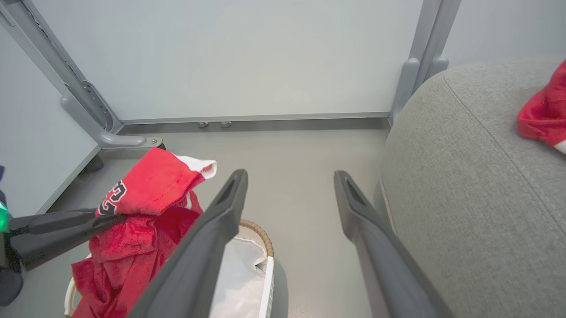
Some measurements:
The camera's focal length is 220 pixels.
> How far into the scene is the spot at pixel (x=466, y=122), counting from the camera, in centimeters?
23.6 centimeters
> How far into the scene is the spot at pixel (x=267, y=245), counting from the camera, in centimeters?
33.4 centimeters
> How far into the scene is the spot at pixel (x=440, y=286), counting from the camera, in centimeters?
22.2 centimeters
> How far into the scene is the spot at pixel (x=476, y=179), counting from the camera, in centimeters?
20.3 centimeters
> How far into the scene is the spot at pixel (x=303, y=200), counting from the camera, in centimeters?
56.1 centimeters
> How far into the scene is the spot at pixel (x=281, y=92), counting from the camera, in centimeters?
64.3 centimeters
